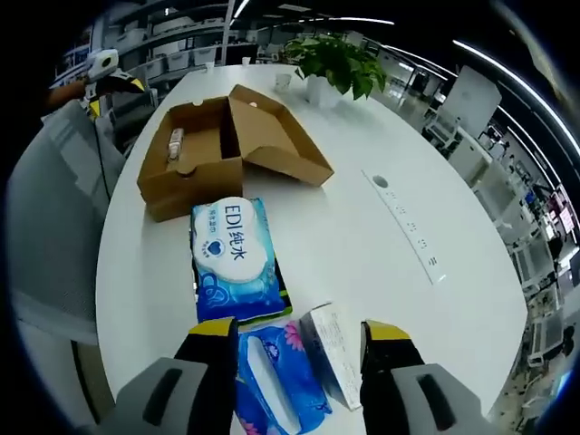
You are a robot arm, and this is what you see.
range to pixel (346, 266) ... 274 millimetres
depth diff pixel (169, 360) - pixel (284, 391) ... -75 millimetres
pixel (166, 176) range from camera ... 194 millimetres
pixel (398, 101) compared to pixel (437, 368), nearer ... pixel (437, 368)
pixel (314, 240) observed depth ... 288 millimetres
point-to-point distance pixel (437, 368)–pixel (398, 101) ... 5877 millimetres
